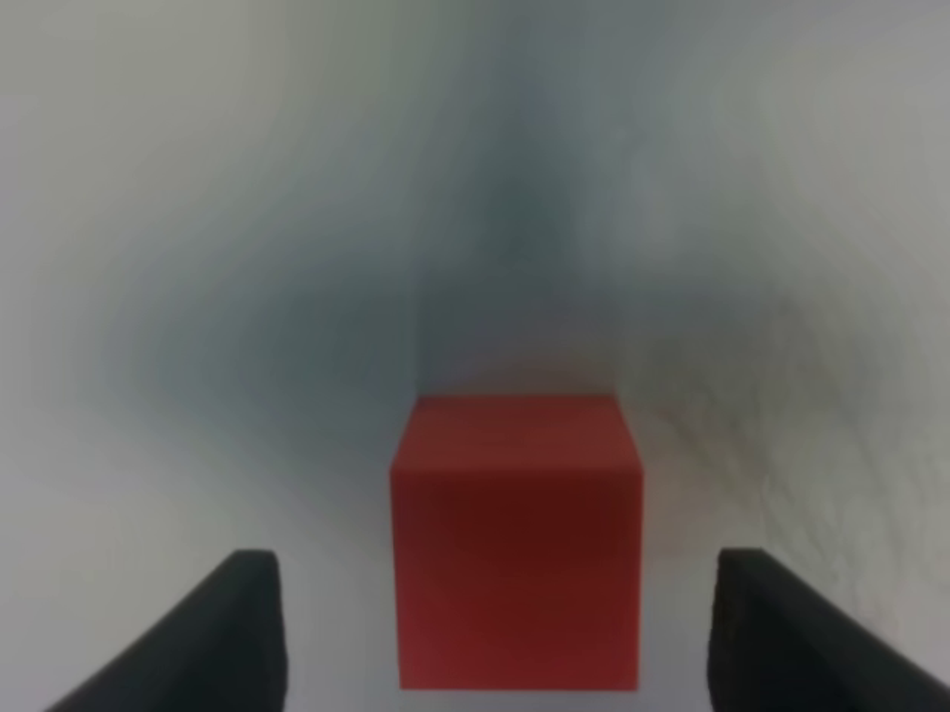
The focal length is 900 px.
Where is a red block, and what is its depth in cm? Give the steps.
Location: (520, 488)
Edges: (395, 542), (640, 542)
Size in the image = 640 - 395 = 245 px
Real size ≈ 4.1 cm
Distance from the camera = focal length × real size / size in the image = 900 × 4.1 / 245 = 15.1 cm
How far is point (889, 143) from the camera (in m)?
0.17
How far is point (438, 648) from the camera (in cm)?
15.4
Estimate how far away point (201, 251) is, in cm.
18.6
